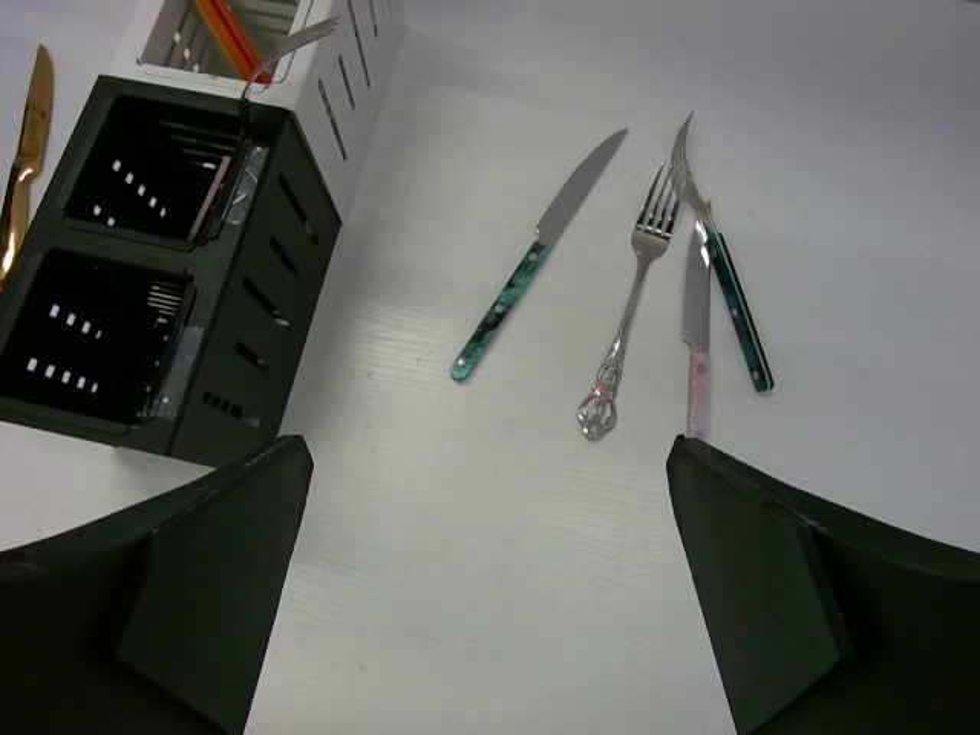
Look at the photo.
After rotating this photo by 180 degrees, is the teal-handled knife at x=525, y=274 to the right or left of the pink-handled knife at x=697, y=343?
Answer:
right
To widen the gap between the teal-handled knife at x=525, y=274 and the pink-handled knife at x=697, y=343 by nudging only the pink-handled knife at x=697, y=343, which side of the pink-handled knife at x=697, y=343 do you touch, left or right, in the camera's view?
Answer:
left
